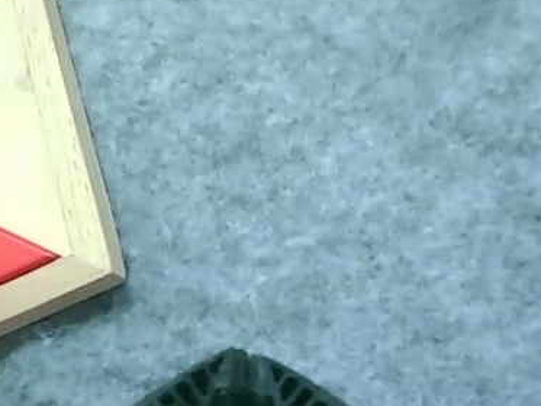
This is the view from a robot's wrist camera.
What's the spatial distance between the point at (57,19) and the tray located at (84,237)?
About 74mm apart.
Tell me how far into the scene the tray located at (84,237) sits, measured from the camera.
About 166mm from the camera.
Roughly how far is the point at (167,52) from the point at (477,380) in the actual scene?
Close to 120mm.
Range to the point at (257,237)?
Somewhere near 162mm.
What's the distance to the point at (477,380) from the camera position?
It's roughly 137mm from the lens.
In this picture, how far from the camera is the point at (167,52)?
About 189mm from the camera.
